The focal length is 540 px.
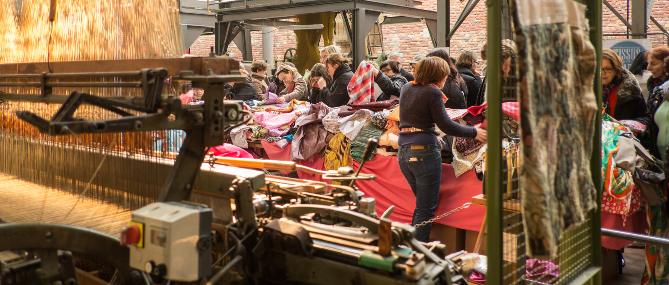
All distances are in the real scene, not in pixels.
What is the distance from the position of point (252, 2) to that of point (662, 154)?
225 inches

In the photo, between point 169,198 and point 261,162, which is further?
point 261,162

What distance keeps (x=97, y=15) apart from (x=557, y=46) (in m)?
1.60

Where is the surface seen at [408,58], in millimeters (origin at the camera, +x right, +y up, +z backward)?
(1792, 2046, -13121)

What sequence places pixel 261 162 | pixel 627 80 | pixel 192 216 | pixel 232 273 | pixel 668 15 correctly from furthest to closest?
pixel 668 15 > pixel 627 80 > pixel 261 162 > pixel 232 273 > pixel 192 216

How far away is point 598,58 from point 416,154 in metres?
1.80

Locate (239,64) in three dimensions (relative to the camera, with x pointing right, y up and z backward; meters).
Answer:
(-0.30, 0.24, -1.67)

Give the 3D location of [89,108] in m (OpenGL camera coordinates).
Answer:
(-1.01, 0.14, -2.18)

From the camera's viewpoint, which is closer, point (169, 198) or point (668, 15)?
point (169, 198)

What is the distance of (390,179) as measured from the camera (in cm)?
426

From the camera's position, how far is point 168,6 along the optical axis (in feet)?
6.28

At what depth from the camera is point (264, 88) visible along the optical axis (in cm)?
674

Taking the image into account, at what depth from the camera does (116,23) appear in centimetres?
193

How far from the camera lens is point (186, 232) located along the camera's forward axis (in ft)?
4.37

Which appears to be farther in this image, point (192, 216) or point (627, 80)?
point (627, 80)

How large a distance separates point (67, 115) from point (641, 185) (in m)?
3.23

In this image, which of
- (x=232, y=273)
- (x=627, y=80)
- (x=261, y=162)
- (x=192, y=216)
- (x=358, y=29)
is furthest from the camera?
(x=358, y=29)

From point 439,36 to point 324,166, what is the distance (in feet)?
8.34

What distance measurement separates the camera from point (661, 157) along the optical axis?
3553 millimetres

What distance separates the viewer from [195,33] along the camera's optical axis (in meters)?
8.20

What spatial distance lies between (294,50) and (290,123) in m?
4.65

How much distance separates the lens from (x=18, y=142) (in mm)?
2638

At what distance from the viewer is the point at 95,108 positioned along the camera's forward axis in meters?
2.17
